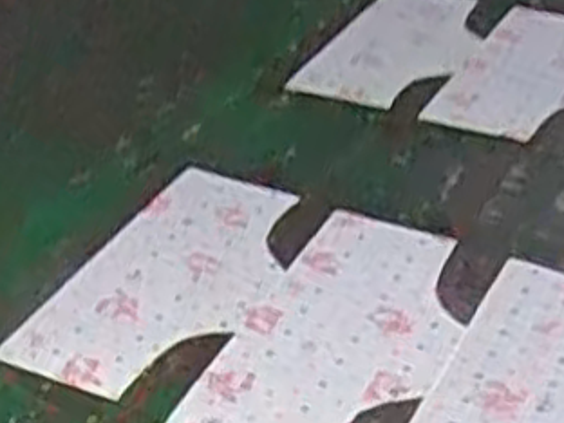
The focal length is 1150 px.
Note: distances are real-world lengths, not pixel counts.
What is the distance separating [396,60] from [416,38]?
6.6 cm

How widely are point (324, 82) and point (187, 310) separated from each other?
442mm

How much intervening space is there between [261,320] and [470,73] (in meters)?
0.503

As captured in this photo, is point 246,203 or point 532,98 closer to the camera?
point 246,203

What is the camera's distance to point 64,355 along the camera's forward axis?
2.833ft

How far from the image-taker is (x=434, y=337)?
889 millimetres

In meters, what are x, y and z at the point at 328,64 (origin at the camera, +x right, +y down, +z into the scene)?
(0.049, -0.160, 1.286)

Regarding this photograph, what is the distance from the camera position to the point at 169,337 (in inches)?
34.76

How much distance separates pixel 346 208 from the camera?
3.402ft

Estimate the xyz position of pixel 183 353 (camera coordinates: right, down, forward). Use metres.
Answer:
(-0.074, 0.107, 0.866)

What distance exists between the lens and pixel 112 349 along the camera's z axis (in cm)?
86.9

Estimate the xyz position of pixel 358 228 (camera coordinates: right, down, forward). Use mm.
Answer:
(66, 15, 1017)

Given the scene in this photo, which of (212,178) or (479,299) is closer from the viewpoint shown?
(479,299)

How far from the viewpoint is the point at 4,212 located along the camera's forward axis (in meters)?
1.022

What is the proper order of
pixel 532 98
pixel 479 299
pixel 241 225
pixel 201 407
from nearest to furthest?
pixel 201 407 < pixel 479 299 < pixel 241 225 < pixel 532 98

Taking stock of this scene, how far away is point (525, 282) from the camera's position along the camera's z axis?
946 millimetres

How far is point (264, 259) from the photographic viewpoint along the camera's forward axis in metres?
0.976

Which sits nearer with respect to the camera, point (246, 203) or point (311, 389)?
point (311, 389)

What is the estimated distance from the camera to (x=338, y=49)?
1309 mm

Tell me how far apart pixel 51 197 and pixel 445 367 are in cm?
40.6

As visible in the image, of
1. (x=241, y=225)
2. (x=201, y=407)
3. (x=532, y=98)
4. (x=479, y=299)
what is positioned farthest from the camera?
(x=532, y=98)

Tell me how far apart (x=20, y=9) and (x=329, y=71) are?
1.611ft

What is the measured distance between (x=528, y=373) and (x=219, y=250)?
0.925 feet
